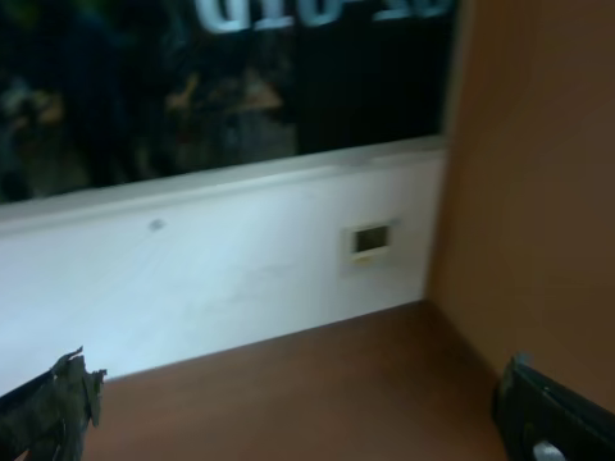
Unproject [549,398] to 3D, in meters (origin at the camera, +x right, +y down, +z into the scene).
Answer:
(0.044, 0.031, 0.076)

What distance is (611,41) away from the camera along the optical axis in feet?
1.670

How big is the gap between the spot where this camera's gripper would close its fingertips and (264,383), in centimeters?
78.8

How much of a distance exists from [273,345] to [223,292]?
185mm

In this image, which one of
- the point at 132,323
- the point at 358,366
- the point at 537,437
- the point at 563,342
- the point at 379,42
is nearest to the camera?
the point at 537,437

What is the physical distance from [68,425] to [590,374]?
744mm

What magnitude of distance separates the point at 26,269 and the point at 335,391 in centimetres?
59.1

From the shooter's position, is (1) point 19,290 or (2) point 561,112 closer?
(2) point 561,112

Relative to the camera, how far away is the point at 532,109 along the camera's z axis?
0.638 m

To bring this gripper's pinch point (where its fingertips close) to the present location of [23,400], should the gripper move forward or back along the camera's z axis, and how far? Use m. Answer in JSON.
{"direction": "back", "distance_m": 0.024}

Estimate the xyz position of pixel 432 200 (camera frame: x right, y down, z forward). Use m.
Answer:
(0.263, -0.063, 0.883)

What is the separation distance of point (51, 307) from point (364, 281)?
0.617 m

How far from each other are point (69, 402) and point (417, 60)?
0.816m

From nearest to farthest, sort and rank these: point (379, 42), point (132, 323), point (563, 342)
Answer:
point (563, 342)
point (379, 42)
point (132, 323)

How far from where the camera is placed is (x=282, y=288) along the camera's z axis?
0.865 m

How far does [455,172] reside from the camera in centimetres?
83.8

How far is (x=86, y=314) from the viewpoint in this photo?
0.745 m

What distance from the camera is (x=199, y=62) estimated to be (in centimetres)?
65.6

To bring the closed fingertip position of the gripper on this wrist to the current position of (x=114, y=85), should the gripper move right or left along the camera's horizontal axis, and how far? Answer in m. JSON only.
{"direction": "left", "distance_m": 0.295}

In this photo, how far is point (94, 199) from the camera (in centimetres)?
68.1

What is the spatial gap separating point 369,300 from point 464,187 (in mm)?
329

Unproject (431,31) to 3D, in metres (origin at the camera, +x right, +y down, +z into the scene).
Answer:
(0.224, -0.362, 0.756)

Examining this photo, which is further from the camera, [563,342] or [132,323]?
[132,323]

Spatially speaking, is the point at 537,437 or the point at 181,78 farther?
the point at 181,78

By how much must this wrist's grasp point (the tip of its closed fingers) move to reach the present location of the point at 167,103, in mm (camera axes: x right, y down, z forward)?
(-225, -242, 574)

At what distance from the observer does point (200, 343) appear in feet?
2.846

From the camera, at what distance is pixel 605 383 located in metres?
0.610
